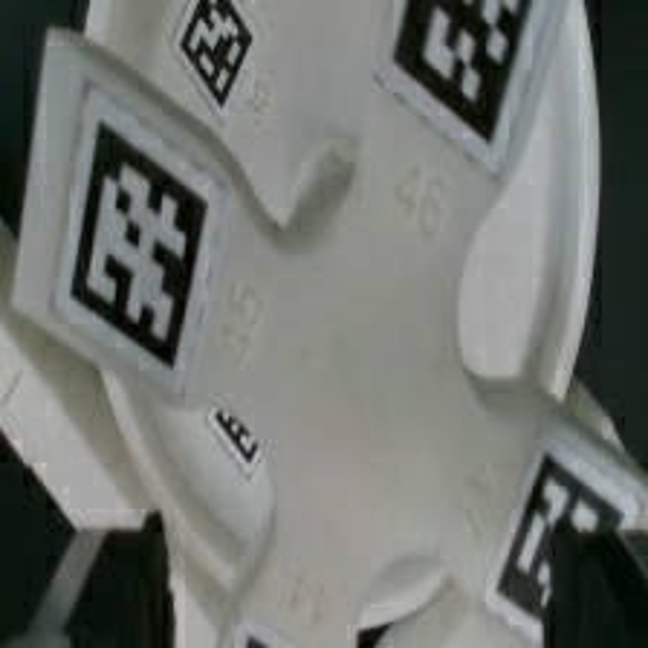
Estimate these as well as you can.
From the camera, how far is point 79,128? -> Roughly 78 millimetres
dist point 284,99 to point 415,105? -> Roughly 112 millimetres
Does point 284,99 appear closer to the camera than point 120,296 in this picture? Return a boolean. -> False
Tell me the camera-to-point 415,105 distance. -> Roughly 79 millimetres
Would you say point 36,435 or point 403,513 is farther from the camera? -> Point 36,435
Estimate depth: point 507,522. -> Roughly 94 millimetres
